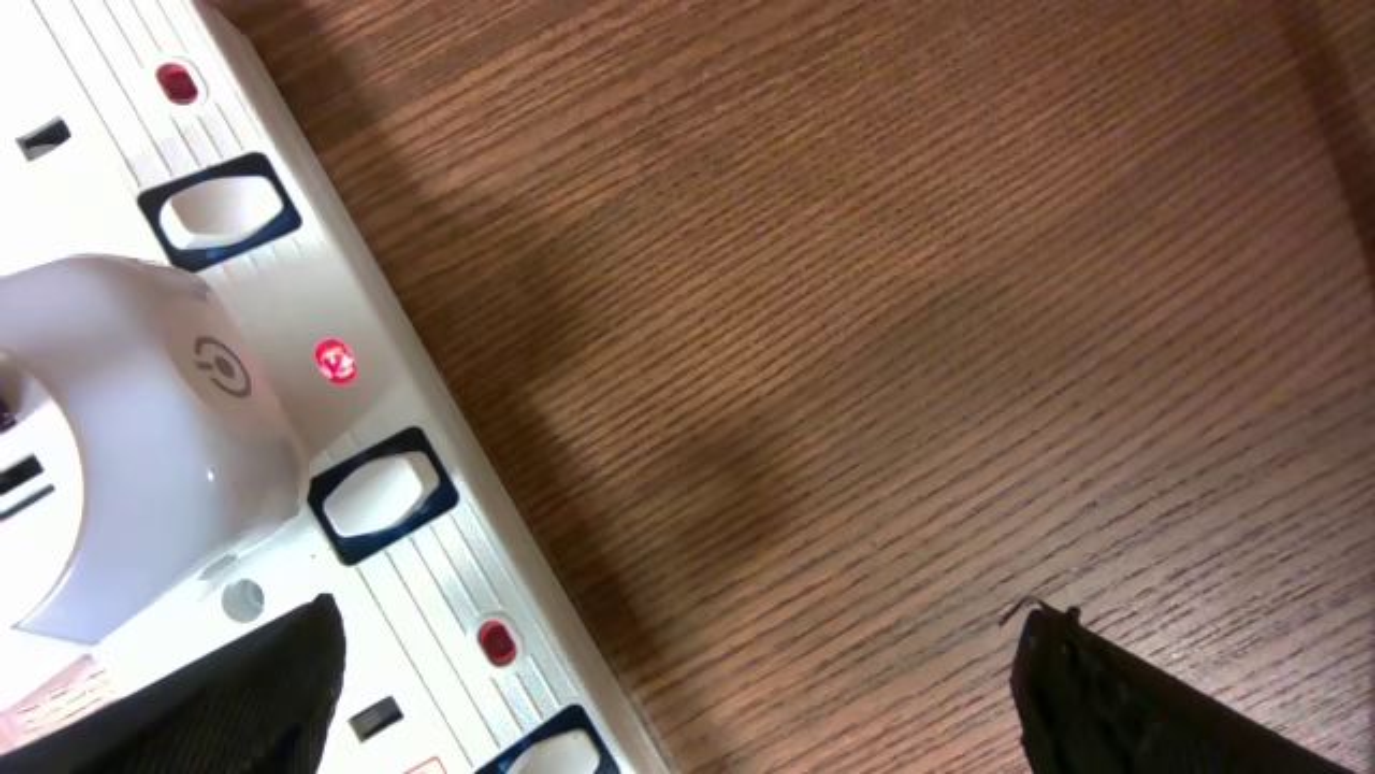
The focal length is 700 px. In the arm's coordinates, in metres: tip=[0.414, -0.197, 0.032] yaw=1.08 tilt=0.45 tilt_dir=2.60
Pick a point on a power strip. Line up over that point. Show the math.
Power strip: at (140, 97)
Going straight down, the gripper lands at: (676, 570)
Gap right in the picture ≈ -0.089 m
Gap up in the picture ≈ 0.083 m
Picture right, in the arm's axes = (cos(yaw), sin(yaw)) = (cos(1.08), sin(1.08)) = (0.471, 0.882)
Picture up, in the arm's axes = (-sin(yaw), cos(yaw)) = (-0.882, 0.471)
Move = gap right × picture right + gap up × picture up = -0.089 × (0.471, 0.882) + 0.083 × (-0.882, 0.471) = (-0.115, -0.039) m
New position = tip + move = (0.414, -0.197) + (-0.115, -0.039) = (0.299, -0.236) m
Distance to move = √((-0.115)² + (-0.039)²) = 0.121 m
Already lined up (within 0.02 m)? 0.121 ≥ 0.02, so no
